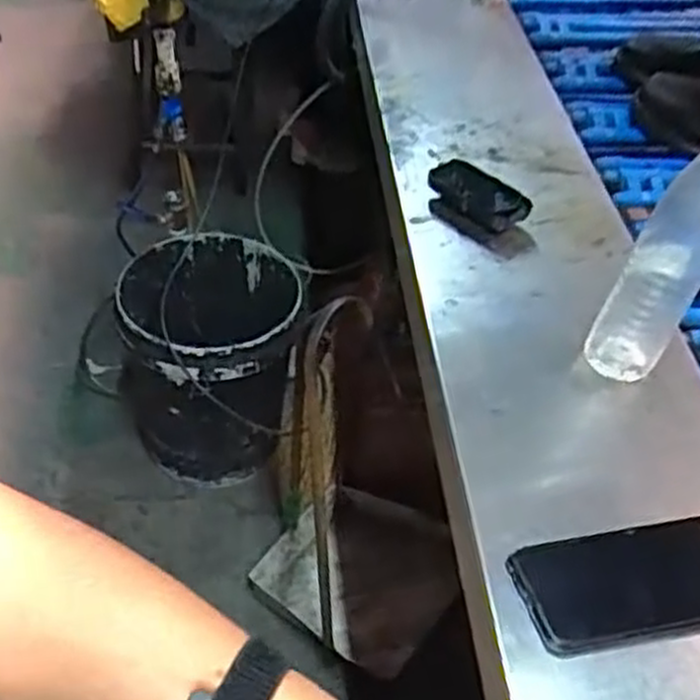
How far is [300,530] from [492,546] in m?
0.82

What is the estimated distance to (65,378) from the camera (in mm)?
1635

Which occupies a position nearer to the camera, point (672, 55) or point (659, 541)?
point (659, 541)

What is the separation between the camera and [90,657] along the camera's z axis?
288 millimetres

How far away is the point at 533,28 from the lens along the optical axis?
4.668 feet

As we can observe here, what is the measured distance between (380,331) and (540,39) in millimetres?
529

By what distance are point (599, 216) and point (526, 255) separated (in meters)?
0.11

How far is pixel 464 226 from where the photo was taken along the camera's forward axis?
0.89m

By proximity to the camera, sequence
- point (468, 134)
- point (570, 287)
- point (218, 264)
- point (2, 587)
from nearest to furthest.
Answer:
point (2, 587) → point (570, 287) → point (468, 134) → point (218, 264)

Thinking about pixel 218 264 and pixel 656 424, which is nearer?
pixel 656 424

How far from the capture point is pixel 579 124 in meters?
1.17

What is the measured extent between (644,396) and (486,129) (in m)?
0.44

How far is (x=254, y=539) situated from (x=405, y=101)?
2.524 feet

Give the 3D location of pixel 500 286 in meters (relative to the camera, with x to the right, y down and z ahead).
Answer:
(0.143, -0.059, 0.836)

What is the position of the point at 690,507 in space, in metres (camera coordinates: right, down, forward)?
(0.254, 0.124, 0.644)

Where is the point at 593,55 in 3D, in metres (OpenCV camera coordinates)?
(0.362, -0.446, 1.361)

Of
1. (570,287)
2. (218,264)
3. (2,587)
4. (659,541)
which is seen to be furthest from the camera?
(218,264)

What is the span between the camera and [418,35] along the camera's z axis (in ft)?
4.12

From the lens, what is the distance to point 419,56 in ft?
3.92

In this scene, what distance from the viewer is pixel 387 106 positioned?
1.07m

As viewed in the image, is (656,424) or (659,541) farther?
(656,424)

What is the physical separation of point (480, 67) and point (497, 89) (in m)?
0.09

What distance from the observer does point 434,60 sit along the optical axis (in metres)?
1.20
